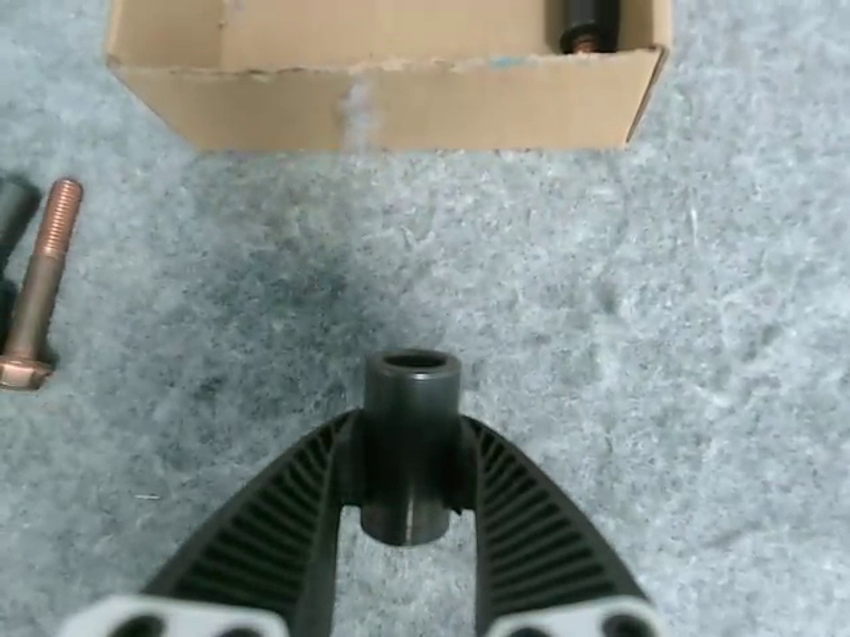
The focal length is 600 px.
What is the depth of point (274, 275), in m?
0.20
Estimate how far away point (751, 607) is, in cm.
16.4
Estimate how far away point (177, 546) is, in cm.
18.6
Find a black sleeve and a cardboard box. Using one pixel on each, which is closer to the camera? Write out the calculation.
Black sleeve: at (413, 425), depth ≈ 11.6 cm
Cardboard box: at (387, 93), depth ≈ 16.8 cm
Compare the depths: 11.6 < 16.8
Answer: black sleeve
